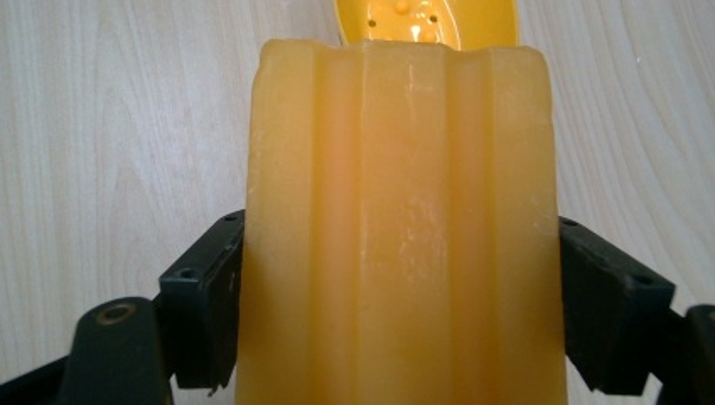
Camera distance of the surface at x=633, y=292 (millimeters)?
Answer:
61
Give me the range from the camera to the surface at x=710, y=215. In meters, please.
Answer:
0.211
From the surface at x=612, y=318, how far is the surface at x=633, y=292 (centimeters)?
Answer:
0.7
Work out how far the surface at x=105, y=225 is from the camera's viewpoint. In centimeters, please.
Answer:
18.5
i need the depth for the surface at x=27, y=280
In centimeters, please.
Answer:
17.9
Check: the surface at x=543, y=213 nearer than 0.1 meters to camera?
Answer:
yes
